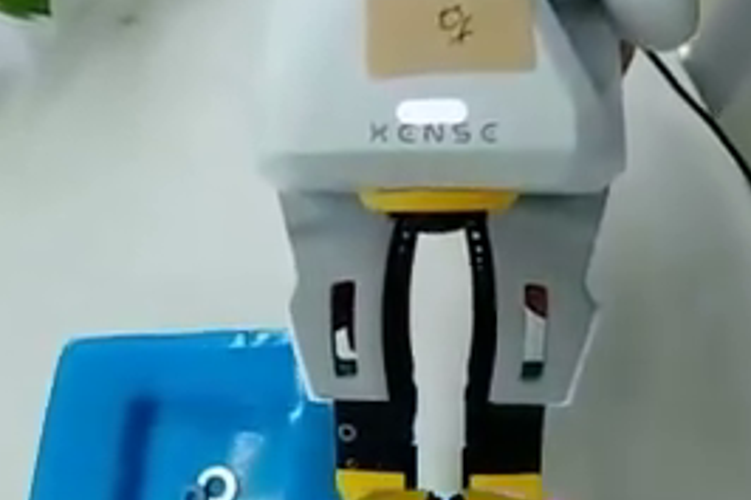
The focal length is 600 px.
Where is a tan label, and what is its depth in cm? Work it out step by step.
Pixel: (444, 24)
Endpoints: (369, 31), (533, 24)
Size in the image = sqrt((533 - 369)^2 + (31 - 24)^2) = 164 px
Physical size ≈ 2.5 cm
Depth = focal length * physical size / size in the image = 600 * 2.5 / 164 = 9.1 cm
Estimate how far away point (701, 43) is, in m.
0.383
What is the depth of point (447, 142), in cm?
8.9
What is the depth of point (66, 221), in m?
0.349
